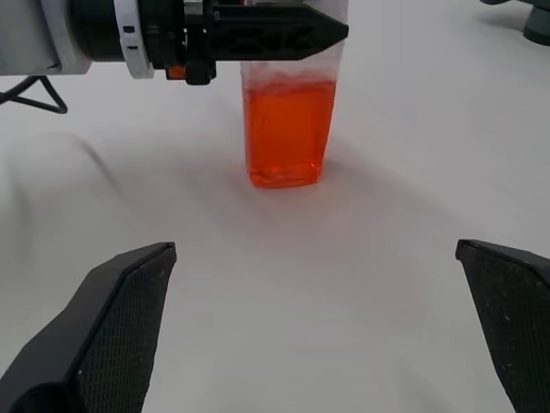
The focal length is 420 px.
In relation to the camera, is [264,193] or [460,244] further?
[264,193]

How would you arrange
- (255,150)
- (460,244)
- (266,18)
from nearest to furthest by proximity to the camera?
(460,244) < (266,18) < (255,150)

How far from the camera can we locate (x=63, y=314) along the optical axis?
6.7cm

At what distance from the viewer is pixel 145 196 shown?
11.73 inches

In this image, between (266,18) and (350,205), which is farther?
(350,205)

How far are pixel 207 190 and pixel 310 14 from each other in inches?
5.67

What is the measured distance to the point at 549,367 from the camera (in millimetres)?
69

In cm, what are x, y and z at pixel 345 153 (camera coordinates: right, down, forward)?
(5.6, -4.2, 33.4)

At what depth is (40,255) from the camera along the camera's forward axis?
0.846ft

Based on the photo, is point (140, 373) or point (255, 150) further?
point (255, 150)

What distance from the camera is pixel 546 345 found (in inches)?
2.76

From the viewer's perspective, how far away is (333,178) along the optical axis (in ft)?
1.02

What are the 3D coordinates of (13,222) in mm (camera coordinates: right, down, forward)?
(-177, 11, 280)

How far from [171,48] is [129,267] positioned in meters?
0.17

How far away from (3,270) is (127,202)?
0.280 ft

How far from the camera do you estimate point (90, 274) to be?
78 millimetres

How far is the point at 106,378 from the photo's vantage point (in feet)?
0.21

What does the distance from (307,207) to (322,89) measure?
3.19 inches

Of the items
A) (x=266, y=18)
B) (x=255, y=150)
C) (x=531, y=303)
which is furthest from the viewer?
(x=255, y=150)

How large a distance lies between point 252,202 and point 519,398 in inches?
8.98

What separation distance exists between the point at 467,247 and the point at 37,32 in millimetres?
221

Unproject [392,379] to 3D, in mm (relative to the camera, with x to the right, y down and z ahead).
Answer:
(53, 79, 189)

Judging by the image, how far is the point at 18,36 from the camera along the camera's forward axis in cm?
20.5
